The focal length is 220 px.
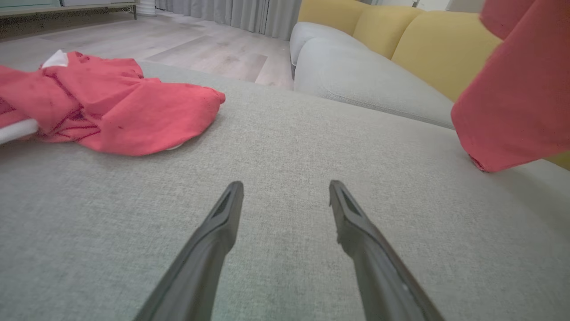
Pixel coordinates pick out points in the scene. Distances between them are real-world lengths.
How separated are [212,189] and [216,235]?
9.7cm

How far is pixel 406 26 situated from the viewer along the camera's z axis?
4.500ft

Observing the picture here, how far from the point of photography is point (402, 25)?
1.41 metres

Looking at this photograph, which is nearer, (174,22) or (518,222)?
(518,222)

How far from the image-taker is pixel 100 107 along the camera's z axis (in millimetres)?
167

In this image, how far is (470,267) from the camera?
0.16 metres

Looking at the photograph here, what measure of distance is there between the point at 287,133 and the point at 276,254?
0.15 m

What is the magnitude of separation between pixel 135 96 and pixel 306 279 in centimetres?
19.2

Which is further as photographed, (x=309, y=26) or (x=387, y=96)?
(x=309, y=26)

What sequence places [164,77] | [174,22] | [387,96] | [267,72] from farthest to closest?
[174,22]
[267,72]
[387,96]
[164,77]

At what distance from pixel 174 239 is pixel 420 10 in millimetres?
1843

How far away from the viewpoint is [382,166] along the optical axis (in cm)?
23.5

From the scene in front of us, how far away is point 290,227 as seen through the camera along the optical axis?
15.6 cm

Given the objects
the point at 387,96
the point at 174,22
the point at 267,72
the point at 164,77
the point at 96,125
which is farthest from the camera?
the point at 174,22

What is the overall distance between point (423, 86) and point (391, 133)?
2.119ft

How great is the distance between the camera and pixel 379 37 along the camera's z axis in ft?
5.47

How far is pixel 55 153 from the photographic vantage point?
16.1cm

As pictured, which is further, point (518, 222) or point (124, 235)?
point (518, 222)

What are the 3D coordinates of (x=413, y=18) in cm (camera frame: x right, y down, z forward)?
(81.1, -97.2, 134.6)

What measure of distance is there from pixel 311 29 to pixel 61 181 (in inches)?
81.06

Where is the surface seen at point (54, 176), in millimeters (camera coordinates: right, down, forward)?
(-164, 5, 146)

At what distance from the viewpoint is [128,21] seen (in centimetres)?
206.3

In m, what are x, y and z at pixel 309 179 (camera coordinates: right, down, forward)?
(0.021, 0.009, 0.195)
